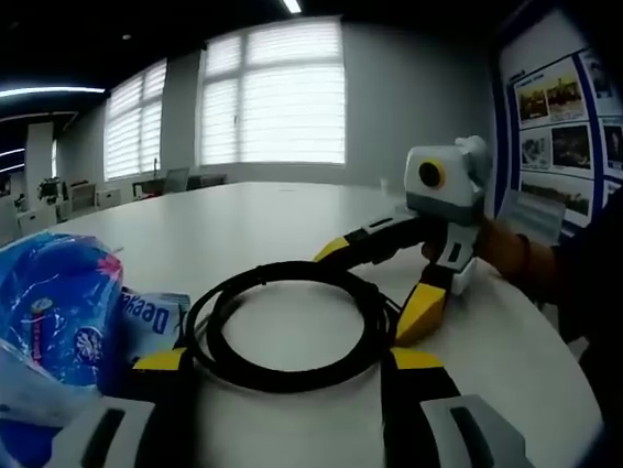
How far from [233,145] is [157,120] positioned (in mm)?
1392

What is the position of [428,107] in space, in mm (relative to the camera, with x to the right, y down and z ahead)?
(1131, -1197, 1767)

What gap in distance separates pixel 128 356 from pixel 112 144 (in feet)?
14.90

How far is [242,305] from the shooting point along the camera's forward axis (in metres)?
0.18

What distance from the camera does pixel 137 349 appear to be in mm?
93

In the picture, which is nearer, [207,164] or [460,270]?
[460,270]

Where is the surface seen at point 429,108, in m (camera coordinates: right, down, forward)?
(1.140, -1.185, 1.766)

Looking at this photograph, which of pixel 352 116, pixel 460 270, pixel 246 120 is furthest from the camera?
pixel 246 120

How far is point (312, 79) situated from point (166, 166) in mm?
2117

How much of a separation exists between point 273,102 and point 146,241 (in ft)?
7.69

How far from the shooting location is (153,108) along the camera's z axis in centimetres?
242.4

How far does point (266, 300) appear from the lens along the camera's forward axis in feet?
0.63

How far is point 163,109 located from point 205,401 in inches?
138.22

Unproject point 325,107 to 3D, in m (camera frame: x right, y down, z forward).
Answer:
(0.156, -1.258, 2.074)

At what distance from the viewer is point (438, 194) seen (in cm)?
18.4

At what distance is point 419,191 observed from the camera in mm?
199

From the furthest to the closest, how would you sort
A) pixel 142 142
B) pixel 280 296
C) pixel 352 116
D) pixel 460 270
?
pixel 142 142, pixel 352 116, pixel 280 296, pixel 460 270

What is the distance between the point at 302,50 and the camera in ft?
6.36

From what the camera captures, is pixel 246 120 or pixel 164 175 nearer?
pixel 246 120

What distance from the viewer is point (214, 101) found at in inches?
90.83

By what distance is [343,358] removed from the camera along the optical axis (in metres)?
0.12

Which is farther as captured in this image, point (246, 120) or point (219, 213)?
point (246, 120)

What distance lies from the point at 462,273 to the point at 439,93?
237.0 centimetres
